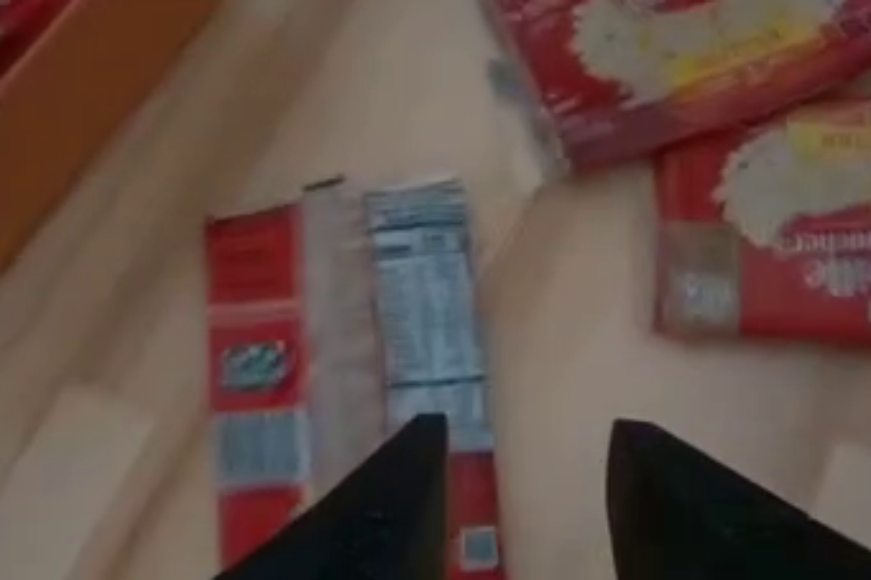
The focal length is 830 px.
Aligning the claw with the popcorn bag seen at <678, 24> in the tool frame takes 75 millimeters to the right and 53 millimeters up.
The photo places the popcorn bag seen at <678, 24> at a depth of 334 millimeters.
